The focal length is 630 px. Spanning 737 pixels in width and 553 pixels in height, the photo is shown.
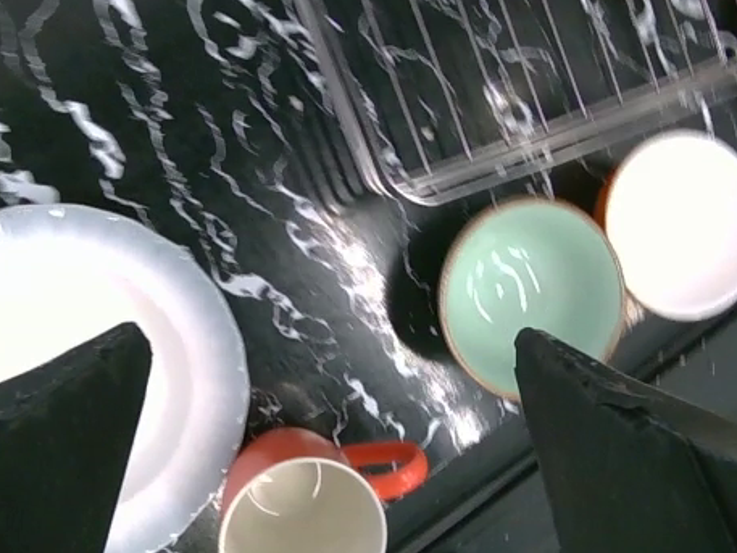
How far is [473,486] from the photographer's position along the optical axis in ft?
1.460

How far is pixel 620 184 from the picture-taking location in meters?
0.402

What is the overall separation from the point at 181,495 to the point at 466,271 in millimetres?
217

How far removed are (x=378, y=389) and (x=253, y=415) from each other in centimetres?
8.3

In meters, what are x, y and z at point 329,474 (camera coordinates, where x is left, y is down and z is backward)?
(0.022, 0.113, -0.361)

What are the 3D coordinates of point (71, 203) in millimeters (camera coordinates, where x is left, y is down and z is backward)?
(163, -40, -337)

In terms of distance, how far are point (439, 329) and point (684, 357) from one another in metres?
0.194

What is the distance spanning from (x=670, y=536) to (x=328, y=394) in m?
0.339

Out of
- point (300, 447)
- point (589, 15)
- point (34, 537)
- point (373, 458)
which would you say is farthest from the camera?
point (589, 15)

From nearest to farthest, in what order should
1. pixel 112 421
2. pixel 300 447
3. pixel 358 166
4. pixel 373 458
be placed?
pixel 112 421
pixel 300 447
pixel 373 458
pixel 358 166

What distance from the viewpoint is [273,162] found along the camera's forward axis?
402 millimetres

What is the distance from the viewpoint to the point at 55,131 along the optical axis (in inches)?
14.57

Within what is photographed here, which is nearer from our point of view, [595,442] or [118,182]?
[595,442]

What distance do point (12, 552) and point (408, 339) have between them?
0.350 metres

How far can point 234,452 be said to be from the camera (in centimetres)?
36.1

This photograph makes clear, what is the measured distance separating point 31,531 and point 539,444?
0.098 m

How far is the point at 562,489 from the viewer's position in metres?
0.123

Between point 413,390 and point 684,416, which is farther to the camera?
point 413,390

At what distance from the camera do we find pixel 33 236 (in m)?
0.336

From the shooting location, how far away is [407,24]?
42.1cm

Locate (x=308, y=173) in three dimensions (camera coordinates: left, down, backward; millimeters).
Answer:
(39, -67, -408)

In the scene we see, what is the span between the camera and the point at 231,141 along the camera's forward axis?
395 millimetres

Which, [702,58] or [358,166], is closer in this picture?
[358,166]
